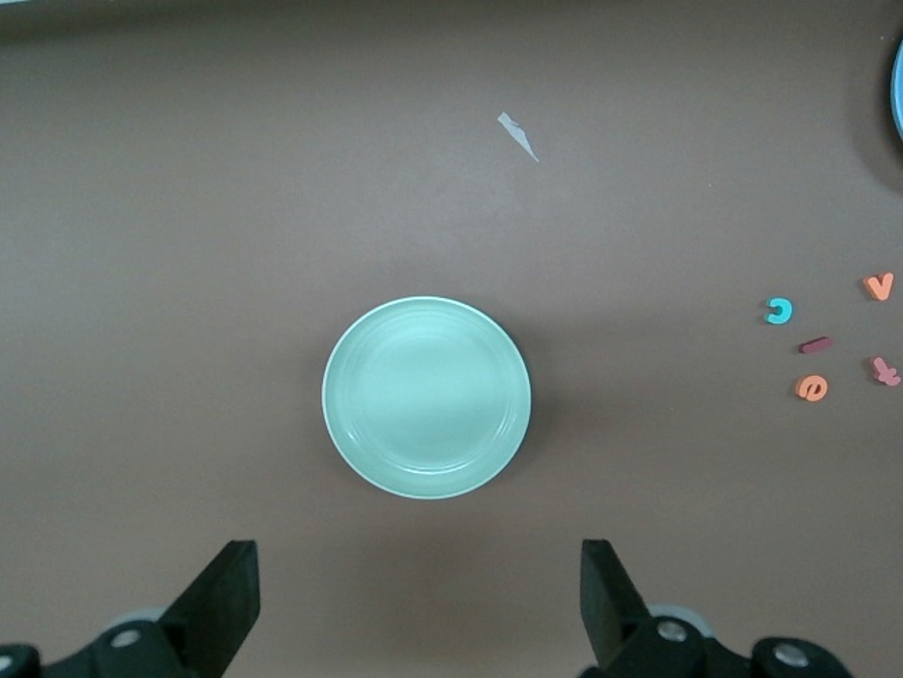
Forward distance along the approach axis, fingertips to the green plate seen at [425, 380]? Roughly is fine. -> Approx. 37 cm.
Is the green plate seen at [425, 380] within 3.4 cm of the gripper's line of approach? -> Yes.
